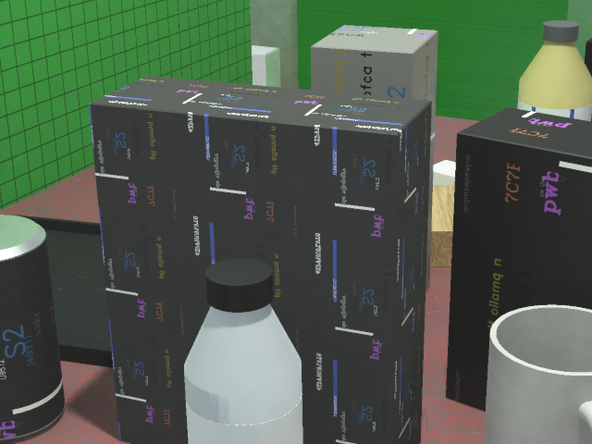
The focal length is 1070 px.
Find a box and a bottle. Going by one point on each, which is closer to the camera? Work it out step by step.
Box: at (284, 210), depth ≈ 53.3 cm
Bottle: at (242, 363), depth ≈ 47.1 cm
Compare the depths: 47.1 < 53.3
Closer: bottle
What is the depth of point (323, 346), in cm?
55.3
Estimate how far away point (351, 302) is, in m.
0.537
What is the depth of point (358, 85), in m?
0.704
